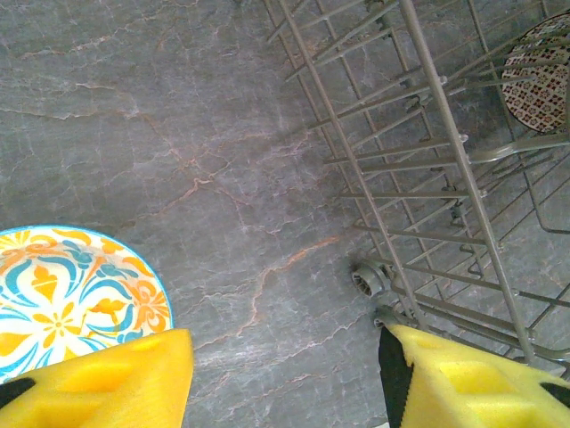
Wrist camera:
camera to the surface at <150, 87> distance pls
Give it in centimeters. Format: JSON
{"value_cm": 25.7}

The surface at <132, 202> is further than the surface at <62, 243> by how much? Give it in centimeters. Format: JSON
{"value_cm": 6.9}

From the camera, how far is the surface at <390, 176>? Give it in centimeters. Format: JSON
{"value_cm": 34.4}

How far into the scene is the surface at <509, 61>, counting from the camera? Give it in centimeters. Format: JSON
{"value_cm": 37.1}

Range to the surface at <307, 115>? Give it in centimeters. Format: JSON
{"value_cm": 30.9}

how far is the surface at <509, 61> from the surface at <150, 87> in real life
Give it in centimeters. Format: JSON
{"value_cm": 36.7}

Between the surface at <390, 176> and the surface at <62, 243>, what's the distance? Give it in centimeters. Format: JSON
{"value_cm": 28.0}

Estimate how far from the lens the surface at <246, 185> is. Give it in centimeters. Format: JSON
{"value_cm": 28.9}

